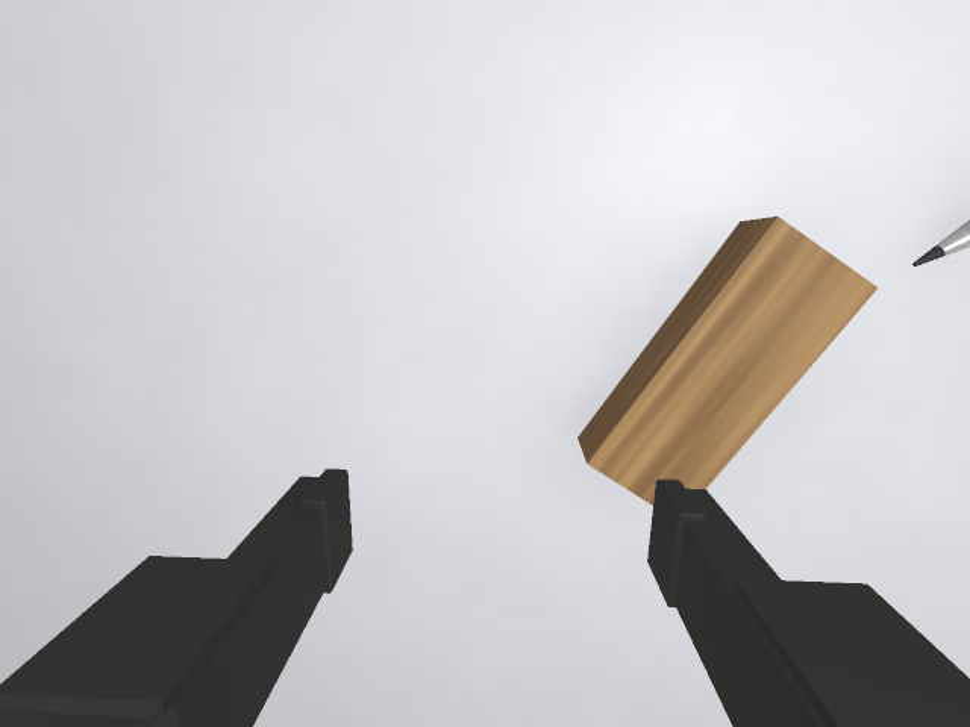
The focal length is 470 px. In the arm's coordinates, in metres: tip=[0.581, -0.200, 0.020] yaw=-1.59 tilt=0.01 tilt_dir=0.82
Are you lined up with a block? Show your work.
Block: pixel (723, 359)
Where the gripper would land: (503, 404)
Error right in the image ≈ 0.070 m
Error up in the image ≈ 0.025 m
Image right, in the arm's axes = (cos(yaw), sin(yaw)) = (cos(-1.59), sin(-1.59)) = (-0.019, -1.000)
Image up, in the arm's axes = (-sin(yaw), cos(yaw)) = (1.000, -0.019)
Move = error right × image right + error up × image up = 0.070 × (-0.019, -1.000) + 0.025 × (1.000, -0.019) = (0.024, -0.070) m
Target = tip + move = (0.581, -0.200) + (0.024, -0.070) = (0.605, -0.270) m
Length of the move = √(0.024² + (-0.070)²) = 0.074 m
Lined up (within 0.02 m)? 0.074 ≥ 0.02, so no
